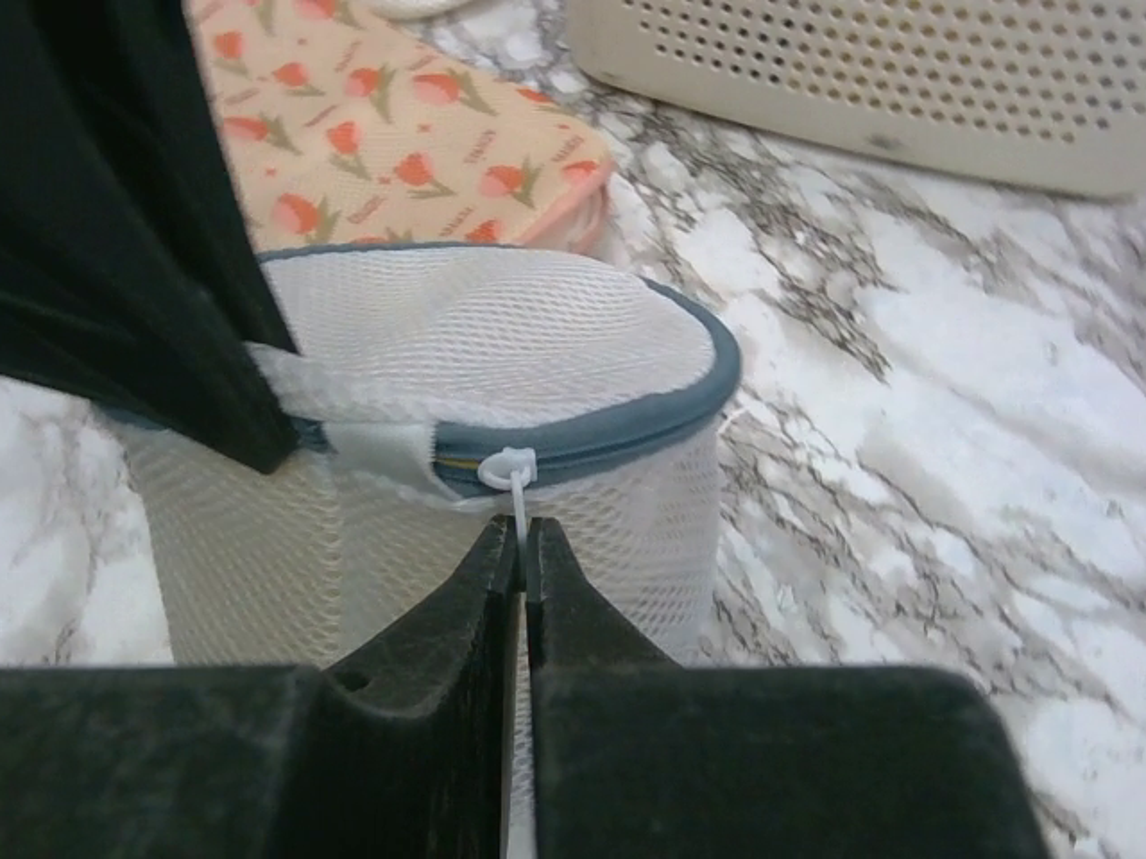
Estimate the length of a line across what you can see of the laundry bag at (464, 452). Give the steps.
Physical size ≈ 13.5 cm
Endpoints: (130, 458), (715, 449)
Apparent size = √((715 - 130)² + (458 - 449)²) = 585 px
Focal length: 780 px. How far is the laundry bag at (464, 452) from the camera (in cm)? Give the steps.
Depth = focal length · physical size / apparent size = 780 · 13.5 / 585 = 18.0 cm
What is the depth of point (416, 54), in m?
0.424
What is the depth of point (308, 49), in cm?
44.1
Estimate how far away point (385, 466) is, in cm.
14.5
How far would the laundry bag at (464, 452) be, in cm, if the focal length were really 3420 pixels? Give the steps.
Depth = focal length · physical size / apparent size = 3420 · 13.5 / 585 = 78.9 cm
